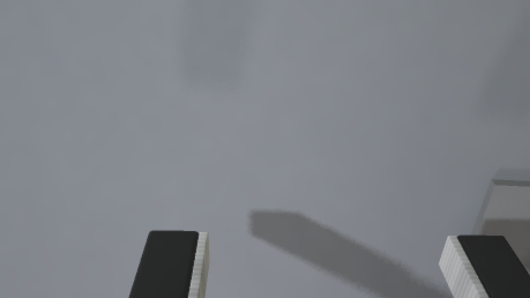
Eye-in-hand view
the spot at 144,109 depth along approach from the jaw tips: 3 cm
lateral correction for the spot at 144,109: Left: 5 cm
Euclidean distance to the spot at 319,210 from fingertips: 3 cm
